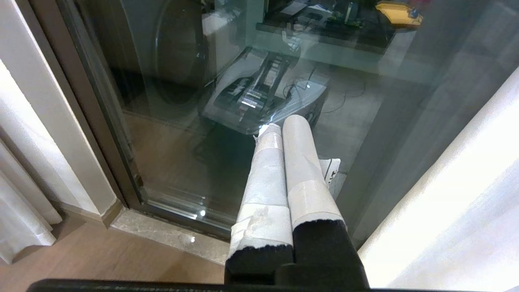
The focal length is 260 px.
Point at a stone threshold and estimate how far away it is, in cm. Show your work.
Location: (170, 237)
Edge pixels: (167, 244), (174, 225)
Size in pixels = √((174 - 167)² + (244 - 225)²) = 20 px
Real size ≈ 7.2 cm
Depth = focal length × real size / size in pixels = 260 × 7.2 / 20 = 93.6 cm
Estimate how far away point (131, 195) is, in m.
0.990
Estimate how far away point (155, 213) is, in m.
1.017
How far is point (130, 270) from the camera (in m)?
0.887
